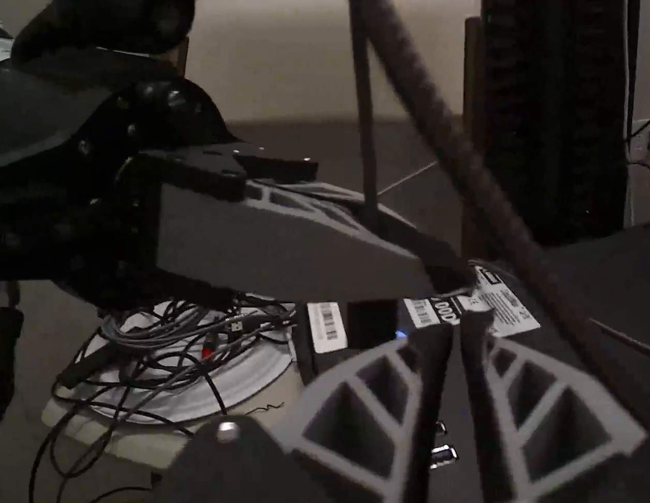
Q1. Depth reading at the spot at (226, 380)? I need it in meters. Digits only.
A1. 0.581

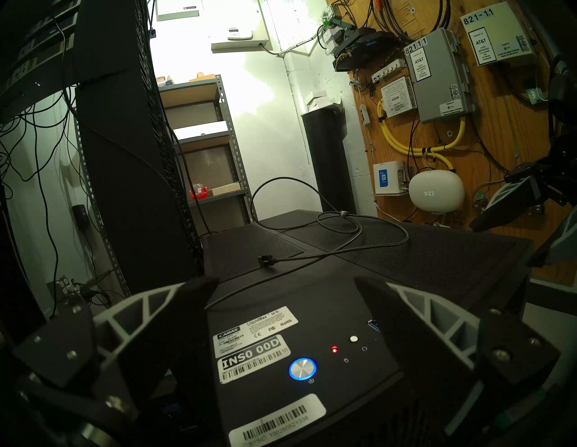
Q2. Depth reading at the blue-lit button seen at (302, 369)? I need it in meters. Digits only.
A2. 0.130

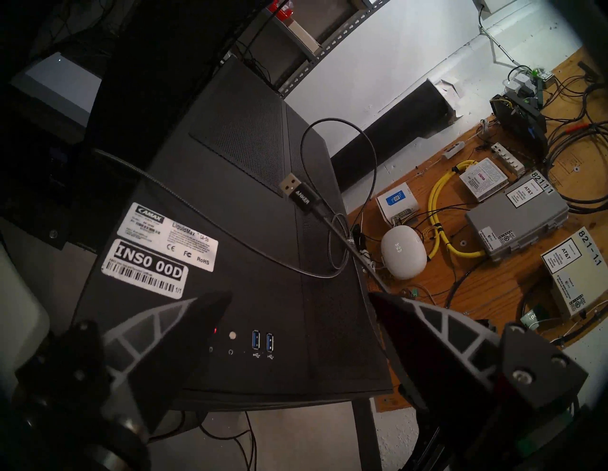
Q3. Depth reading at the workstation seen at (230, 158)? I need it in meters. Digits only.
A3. 0.267

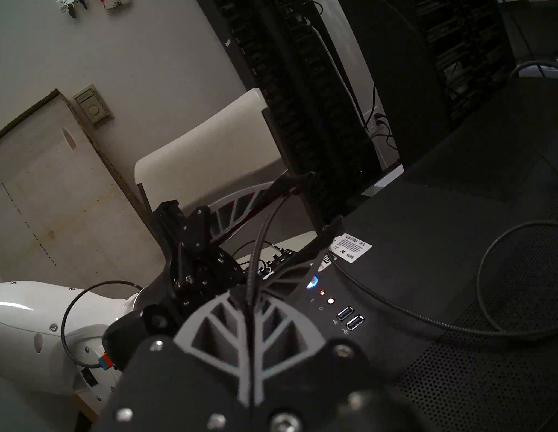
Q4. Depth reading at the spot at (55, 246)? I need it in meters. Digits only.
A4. 0.753

